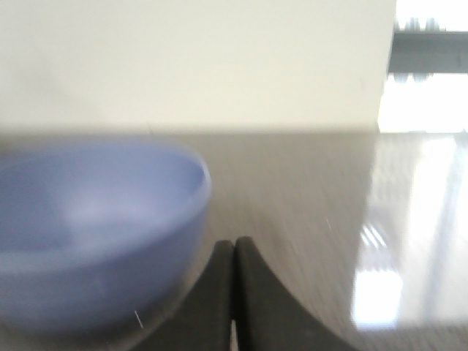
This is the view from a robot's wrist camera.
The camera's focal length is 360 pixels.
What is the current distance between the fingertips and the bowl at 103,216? 0.202 m.
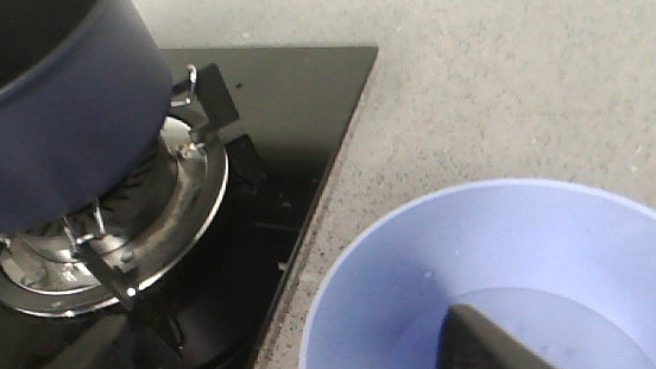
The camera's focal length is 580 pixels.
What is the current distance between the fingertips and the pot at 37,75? 0.196 m.
